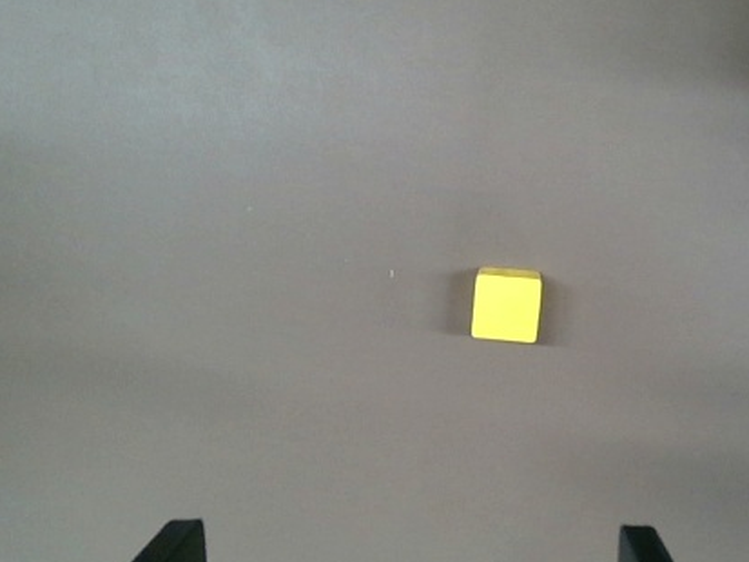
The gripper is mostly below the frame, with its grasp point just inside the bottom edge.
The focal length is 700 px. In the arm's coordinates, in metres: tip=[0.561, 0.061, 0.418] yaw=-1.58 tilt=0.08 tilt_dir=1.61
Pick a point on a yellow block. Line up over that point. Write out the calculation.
Yellow block: at (506, 294)
Where the gripper would land: (487, 306)
Offset right in the image: about 0.015 m
Offset up in the image: about 0.009 m
Image right, in the arm's axes = (cos(yaw), sin(yaw)) = (cos(-1.58), sin(-1.58)) = (-0.009, -1.000)
Image up, in the arm's axes = (-sin(yaw), cos(yaw)) = (1.000, -0.009)
Move = offset right * image right + offset up * image up = 0.015 * (-0.009, -1.000) + 0.009 * (1.000, -0.009) = (0.009, -0.015) m
New position = tip + move = (0.561, 0.061) + (0.009, -0.015) = (0.570, 0.046) m
Length of the move = sqrt(0.009^2 + (-0.015)^2) = 0.017 m
Already lined up (within 0.02 m)? 0.017 < 0.02, so yes
